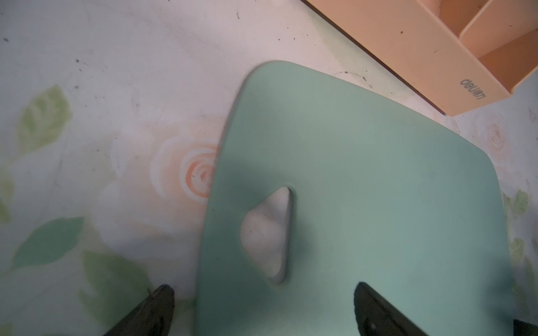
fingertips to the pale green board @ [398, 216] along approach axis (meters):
0.07
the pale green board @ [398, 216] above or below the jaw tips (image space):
above
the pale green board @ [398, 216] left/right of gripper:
right
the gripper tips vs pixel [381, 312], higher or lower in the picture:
higher
